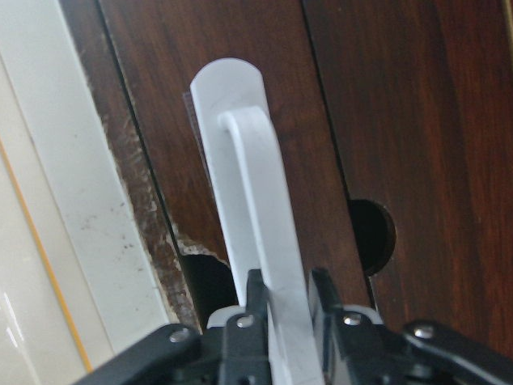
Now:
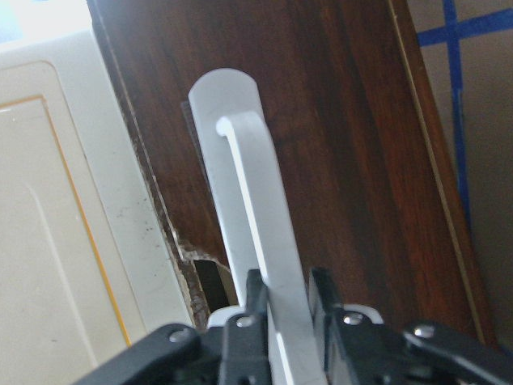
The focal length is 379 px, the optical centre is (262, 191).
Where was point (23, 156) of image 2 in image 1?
out of view
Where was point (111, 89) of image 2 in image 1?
[69, 39]
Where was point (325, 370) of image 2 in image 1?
moved
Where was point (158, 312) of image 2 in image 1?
hidden
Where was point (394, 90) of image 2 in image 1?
[483, 52]
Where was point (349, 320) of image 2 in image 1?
on the gripper
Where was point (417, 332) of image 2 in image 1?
on the gripper
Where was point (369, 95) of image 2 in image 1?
[448, 58]
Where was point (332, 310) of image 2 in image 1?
on the gripper
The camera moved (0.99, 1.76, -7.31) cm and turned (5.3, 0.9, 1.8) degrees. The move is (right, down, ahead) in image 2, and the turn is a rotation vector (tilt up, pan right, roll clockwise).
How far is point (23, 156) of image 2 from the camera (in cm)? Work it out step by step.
Same point in image 1: out of view, so can't triangulate
Estimated depth ≈ 21.8 cm
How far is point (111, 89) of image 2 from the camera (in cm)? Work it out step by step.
Same point in image 1: (69, 39)
Lens distortion: small
Corrected for the turn = (69, 39) rotated by (-5.3, -0.9, -1.8) degrees = (64, 83)
Parallax in x = 64 - 111 = -47 px
Pixels from centre = 64 - 262 = -198 px
Depth = (focal length · move right - pixels from centre · move ahead) / parallax = (379 · 0.99 - (-198) · (-7.31)) / (-47) = (375.21 - 1447.38) / (-47) = -1072.17 / (-47) = 22.8 cm
